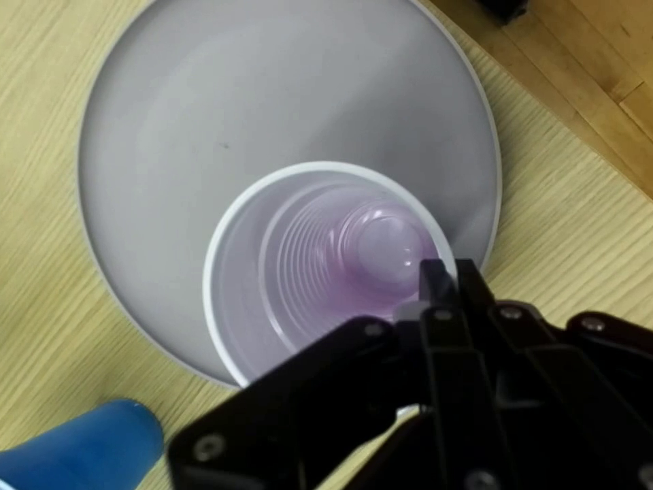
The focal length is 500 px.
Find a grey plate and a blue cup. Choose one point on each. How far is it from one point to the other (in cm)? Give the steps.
Grey plate: pixel (256, 86), depth ≈ 31.0 cm
Blue cup: pixel (98, 451), depth ≈ 29.9 cm
Gap across the image ≈ 24.1 cm
Depth gap = 31.0 - 29.9 = 1.1 cm
Distance = √(gap across the image² + depth gap²) = √(24.1² + 1.1²) = 24.1 cm
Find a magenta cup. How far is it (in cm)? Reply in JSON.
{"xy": [325, 237], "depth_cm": 23.3}
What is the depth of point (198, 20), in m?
0.308
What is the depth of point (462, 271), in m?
0.155
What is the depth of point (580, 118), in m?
0.949
